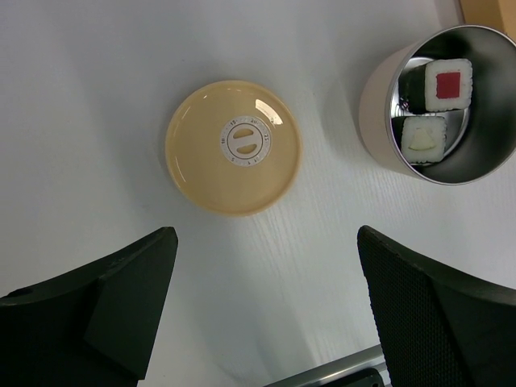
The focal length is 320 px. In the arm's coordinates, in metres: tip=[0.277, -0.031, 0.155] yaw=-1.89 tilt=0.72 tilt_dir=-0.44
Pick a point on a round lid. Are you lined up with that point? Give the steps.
Round lid: pixel (234, 140)
Where the gripper would land if it went straight down: (250, 193)
Offset right in the image ≈ -0.014 m
Offset up in the image ≈ 0.046 m
Image right, in the arm's axes = (cos(yaw), sin(yaw)) = (cos(-1.89), sin(-1.89)) = (-0.314, -0.949)
Image up, in the arm's axes = (-sin(yaw), cos(yaw)) = (0.949, -0.314)
Move = offset right * image right + offset up * image up = -0.014 * (-0.314, -0.949) + 0.046 * (0.949, -0.314) = (0.048, -0.001) m
New position = tip + move = (0.277, -0.031) + (0.048, -0.001) = (0.325, -0.032) m
Distance to move = sqrt(0.048^2 + (-0.001)^2) = 0.048 m
Lined up (within 0.02 m)? 0.048 >= 0.02, so no
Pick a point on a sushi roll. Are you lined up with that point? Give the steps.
Sushi roll: pixel (439, 85)
Where the gripper would land if it went straight down: (250, 193)
Offset right in the image ≈ 0.157 m
Offset up in the image ≈ 0.090 m
Image right, in the arm's axes = (cos(yaw), sin(yaw)) = (cos(-1.89), sin(-1.89)) = (-0.314, -0.949)
Image up, in the arm's axes = (-sin(yaw), cos(yaw)) = (0.949, -0.314)
Move = offset right * image right + offset up * image up = 0.157 * (-0.314, -0.949) + 0.090 * (0.949, -0.314) = (0.036, -0.177) m
New position = tip + move = (0.277, -0.031) + (0.036, -0.177) = (0.313, -0.208) m
Distance to move = sqrt(0.036^2 + (-0.177)^2) = 0.181 m
Lined up (within 0.02 m)? 0.181 >= 0.02, so no
